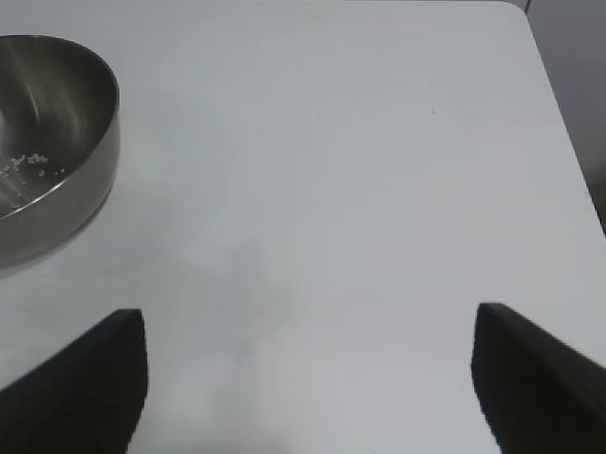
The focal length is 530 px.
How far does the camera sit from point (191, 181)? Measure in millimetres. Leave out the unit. 461
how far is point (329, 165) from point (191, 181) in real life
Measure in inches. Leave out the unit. 5
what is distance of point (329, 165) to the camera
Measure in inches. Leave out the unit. 19
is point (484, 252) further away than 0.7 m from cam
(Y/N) N
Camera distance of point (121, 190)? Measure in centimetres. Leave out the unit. 45
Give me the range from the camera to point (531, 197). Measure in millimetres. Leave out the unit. 448
